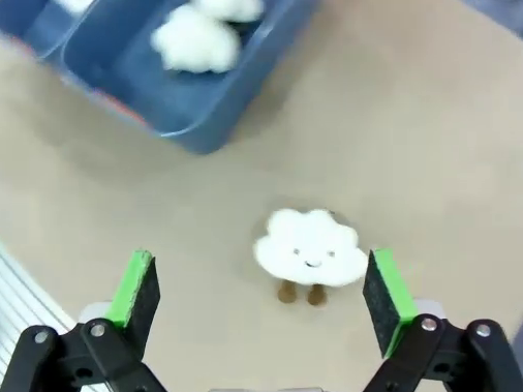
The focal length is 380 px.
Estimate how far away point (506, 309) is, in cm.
31.2
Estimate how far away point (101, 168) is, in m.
0.430
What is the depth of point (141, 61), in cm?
44.6
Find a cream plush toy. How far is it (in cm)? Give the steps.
Location: (307, 248)
Edge pixels: (270, 273), (350, 227)
Size in pixels = √((350 - 270)² + (273 - 227)²) = 92 px
True size ≈ 8.5 cm
Distance = focal length × true size / size in pixels = 380 × 8.5 / 92 = 35.1 cm
